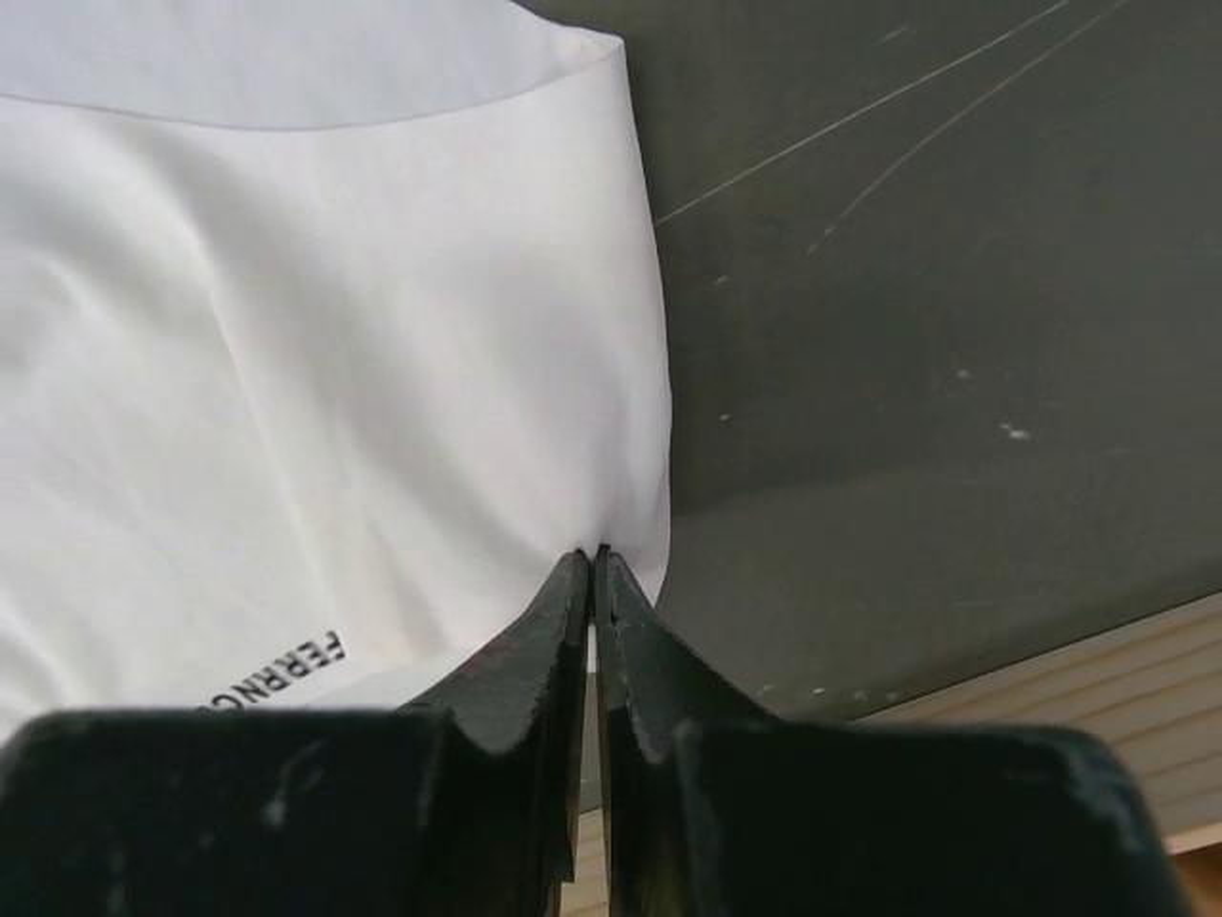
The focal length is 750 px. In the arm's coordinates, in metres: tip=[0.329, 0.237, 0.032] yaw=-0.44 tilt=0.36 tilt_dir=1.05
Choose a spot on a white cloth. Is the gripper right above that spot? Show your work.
White cloth: pixel (333, 352)
Where the gripper would land: (591, 544)
Gap right in the image ≈ -0.049 m
Gap up in the image ≈ 0.039 m
Image right, in the arm's axes = (cos(yaw), sin(yaw)) = (cos(-0.44), sin(-0.44)) = (0.905, -0.426)
Image up, in the arm's axes = (-sin(yaw), cos(yaw)) = (0.426, 0.905)
Move = gap right × image right + gap up × image up = -0.049 × (0.905, -0.426) + 0.039 × (0.426, 0.905) = (-0.028, 0.056) m
Target = tip + move = (0.329, 0.237) + (-0.028, 0.056) = (0.301, 0.293) m
Distance to move = √((-0.028)² + 0.056²) = 0.063 m
Lined up (within 0.02 m)? 0.063 ≥ 0.02, so no
